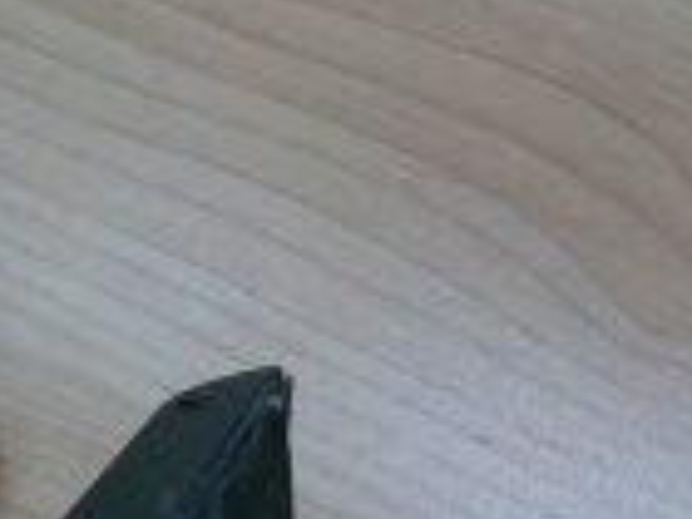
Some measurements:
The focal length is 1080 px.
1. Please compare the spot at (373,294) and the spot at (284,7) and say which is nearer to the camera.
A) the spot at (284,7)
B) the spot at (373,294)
B
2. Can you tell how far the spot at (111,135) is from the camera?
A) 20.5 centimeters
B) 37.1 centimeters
A
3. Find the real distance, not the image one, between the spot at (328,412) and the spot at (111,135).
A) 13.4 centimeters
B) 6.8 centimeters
B
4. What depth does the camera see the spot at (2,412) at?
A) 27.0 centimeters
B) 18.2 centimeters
B
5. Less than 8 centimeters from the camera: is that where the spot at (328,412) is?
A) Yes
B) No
B
